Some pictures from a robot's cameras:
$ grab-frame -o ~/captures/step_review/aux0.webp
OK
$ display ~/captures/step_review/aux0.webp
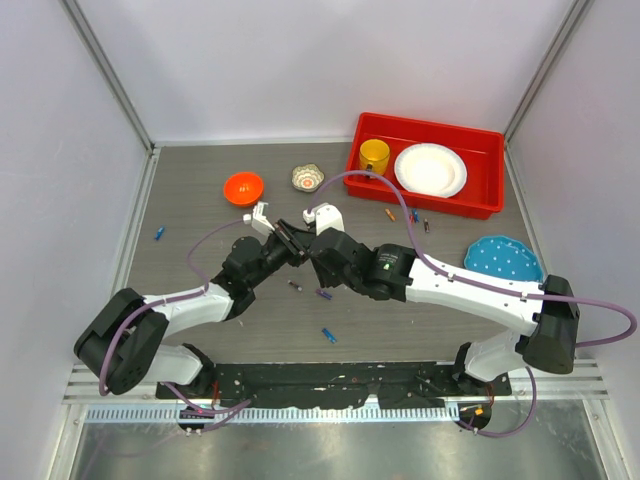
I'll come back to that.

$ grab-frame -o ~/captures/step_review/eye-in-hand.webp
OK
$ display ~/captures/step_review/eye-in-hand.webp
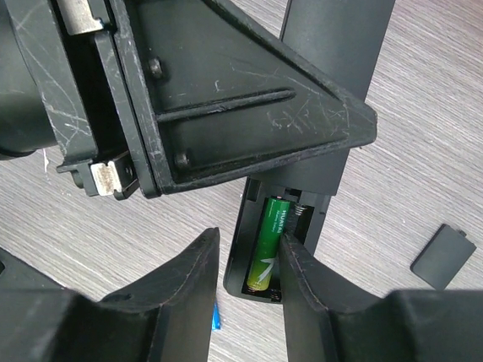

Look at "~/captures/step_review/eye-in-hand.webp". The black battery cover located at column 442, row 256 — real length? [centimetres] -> 5.9 cm, roughly.
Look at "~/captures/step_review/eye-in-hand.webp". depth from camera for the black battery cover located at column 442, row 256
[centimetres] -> Roughly 31.4 cm from the viewpoint.
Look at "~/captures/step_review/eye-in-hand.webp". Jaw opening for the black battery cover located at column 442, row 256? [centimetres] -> About 3.9 cm across.
